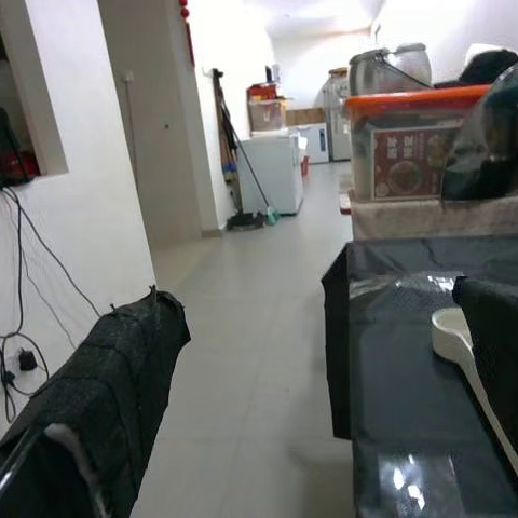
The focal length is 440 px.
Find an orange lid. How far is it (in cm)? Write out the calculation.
Position in the image: (463, 97)
Endpoints: (348, 107), (481, 96)
Span in the image = √((481 − 348)² + (107 − 96)²) = 133 px
Physical span ≈ 31.1 cm
Depth = focal length × physical span / span in the image = 440 × 31.1 / 133 = 102.9 cm
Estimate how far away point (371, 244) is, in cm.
81.8
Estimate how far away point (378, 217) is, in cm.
112.3
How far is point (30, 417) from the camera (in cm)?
6.0
